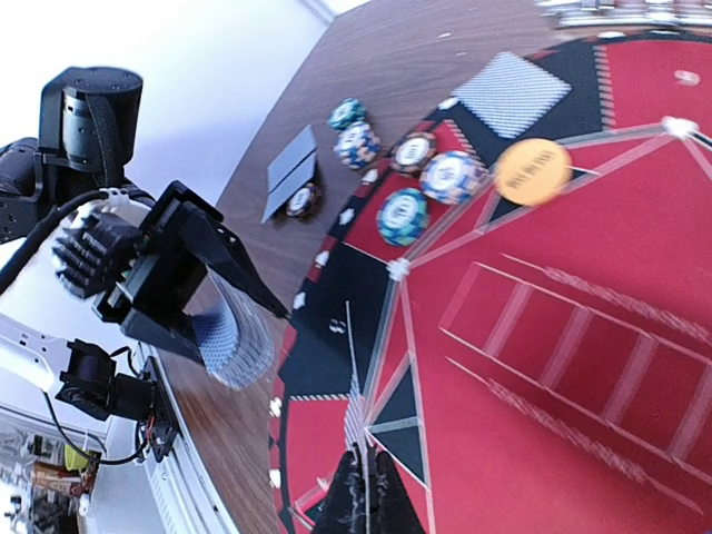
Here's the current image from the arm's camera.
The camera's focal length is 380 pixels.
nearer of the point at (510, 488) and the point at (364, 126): The point at (510, 488).
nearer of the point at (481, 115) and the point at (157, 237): The point at (157, 237).
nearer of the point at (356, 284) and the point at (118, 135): The point at (118, 135).
